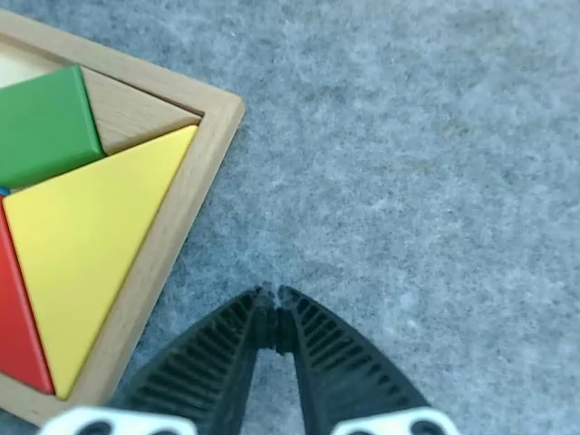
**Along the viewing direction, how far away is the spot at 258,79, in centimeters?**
15.2 cm, roughly.

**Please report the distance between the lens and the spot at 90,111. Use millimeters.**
About 140 mm from the camera.

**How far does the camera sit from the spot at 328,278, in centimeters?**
Maybe 13.7 cm.

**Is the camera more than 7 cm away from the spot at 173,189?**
yes

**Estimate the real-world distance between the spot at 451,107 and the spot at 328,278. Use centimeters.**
About 7.7 cm.

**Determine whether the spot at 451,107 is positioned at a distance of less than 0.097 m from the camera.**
no

